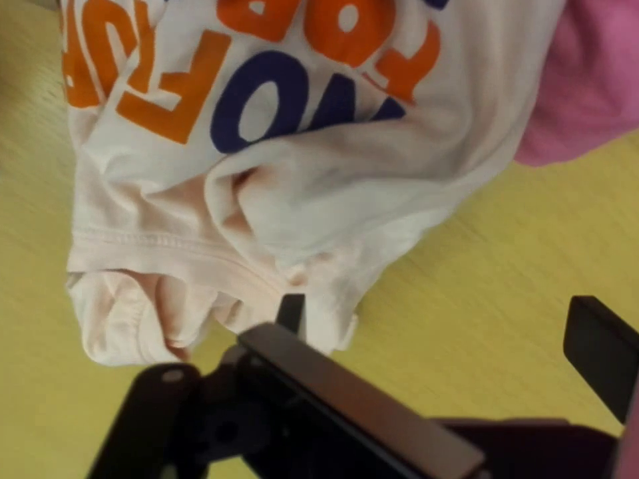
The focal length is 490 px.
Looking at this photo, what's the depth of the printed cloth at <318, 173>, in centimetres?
About 16.7cm from the camera.
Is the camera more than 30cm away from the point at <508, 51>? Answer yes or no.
No
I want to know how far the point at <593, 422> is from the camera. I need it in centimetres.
It's about 32.4cm away.
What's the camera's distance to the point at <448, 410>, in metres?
Around 0.335m.
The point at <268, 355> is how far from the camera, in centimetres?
The camera is 10.7cm from the point at <268, 355>.
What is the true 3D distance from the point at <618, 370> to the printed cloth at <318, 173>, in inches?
Straight line: 4.2in.
